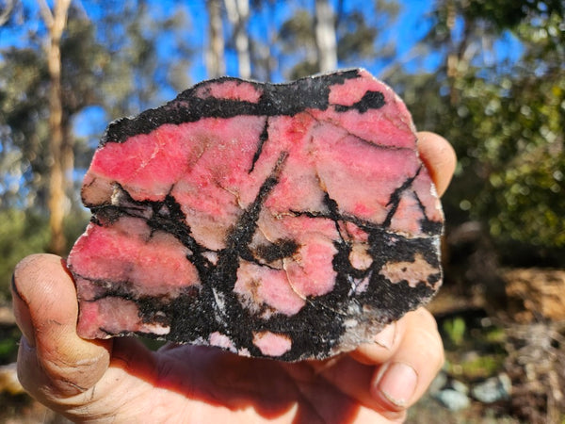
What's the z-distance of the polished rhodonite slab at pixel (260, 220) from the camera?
25 cm.
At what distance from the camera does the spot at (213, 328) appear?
24 cm.
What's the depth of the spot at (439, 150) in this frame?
27 cm.
